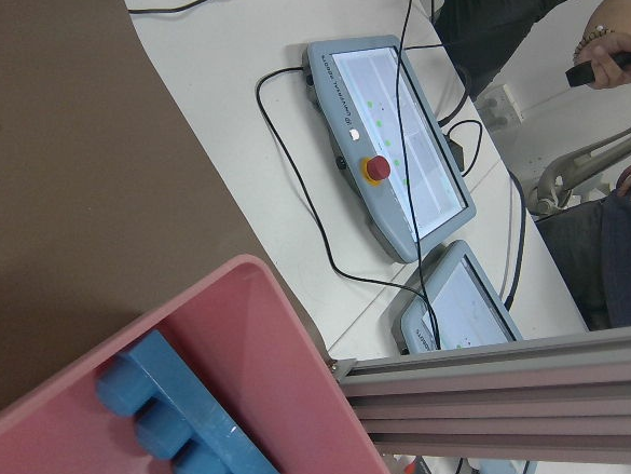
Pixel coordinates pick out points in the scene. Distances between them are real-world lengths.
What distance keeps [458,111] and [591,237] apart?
417 millimetres

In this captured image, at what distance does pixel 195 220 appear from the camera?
1.126 ft

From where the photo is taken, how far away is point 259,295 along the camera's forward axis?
24.8 centimetres

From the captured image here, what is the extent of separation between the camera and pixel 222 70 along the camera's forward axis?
1.786 feet

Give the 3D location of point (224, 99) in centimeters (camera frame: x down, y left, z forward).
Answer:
(-14.6, 9.7, 53.4)

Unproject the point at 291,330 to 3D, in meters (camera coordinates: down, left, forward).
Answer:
(0.046, 0.012, 0.247)

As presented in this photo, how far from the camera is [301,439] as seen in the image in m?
0.284

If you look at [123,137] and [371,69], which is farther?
[371,69]

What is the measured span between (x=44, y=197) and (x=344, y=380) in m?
0.224

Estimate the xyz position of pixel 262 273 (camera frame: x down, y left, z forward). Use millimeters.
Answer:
(17, 25, 239)

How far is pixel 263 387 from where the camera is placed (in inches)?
11.06

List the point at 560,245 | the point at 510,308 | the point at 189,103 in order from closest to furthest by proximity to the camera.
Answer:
1. the point at 189,103
2. the point at 510,308
3. the point at 560,245

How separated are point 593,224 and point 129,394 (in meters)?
1.031

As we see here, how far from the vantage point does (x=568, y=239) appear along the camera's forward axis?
3.498 ft

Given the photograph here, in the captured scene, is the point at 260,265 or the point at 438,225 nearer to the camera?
the point at 260,265

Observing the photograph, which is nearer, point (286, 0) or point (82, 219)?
point (82, 219)

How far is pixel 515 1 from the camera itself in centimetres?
108.1

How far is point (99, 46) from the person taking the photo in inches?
13.02

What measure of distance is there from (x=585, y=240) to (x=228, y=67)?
83.4cm

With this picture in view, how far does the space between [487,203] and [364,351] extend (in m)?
0.426

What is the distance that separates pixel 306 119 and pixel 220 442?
42.7 cm

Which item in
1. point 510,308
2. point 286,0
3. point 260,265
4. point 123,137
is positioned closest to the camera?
point 260,265

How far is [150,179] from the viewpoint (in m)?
0.329
